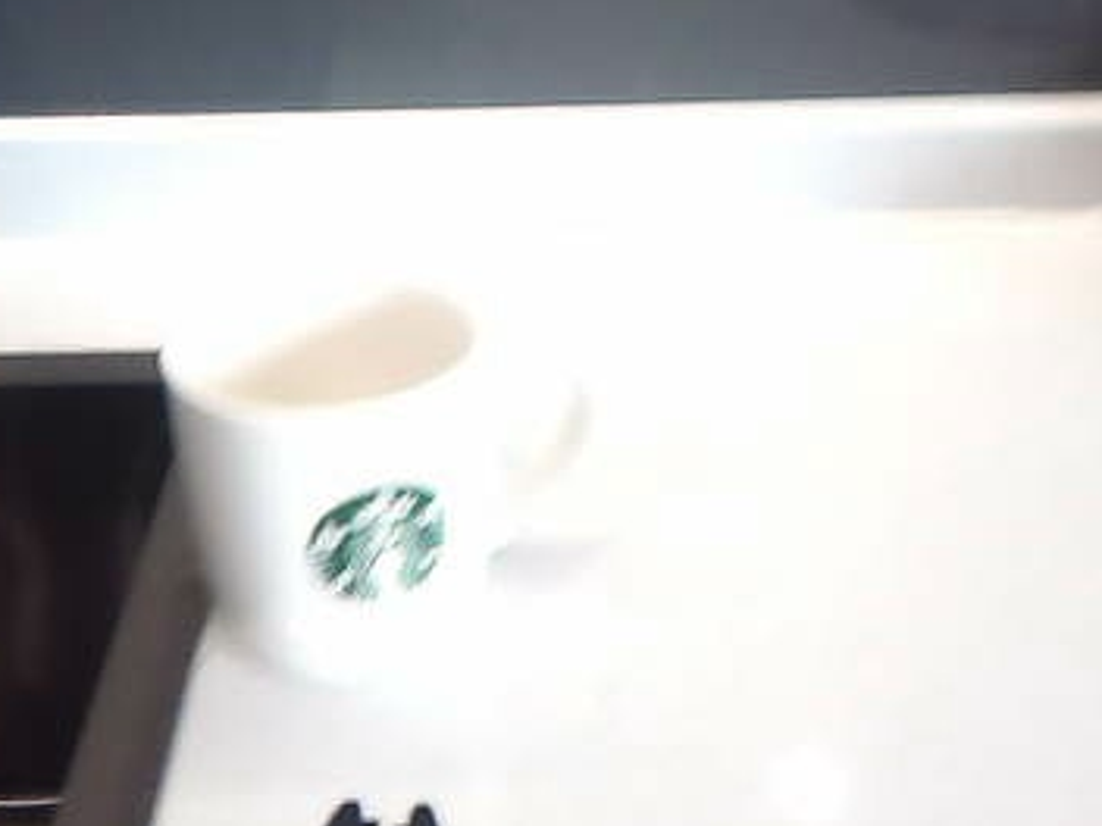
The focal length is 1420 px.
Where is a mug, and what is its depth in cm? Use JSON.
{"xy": [352, 467], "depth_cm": 35.4}
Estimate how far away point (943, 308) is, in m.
0.577
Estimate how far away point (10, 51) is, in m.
0.618
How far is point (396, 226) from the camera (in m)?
0.645
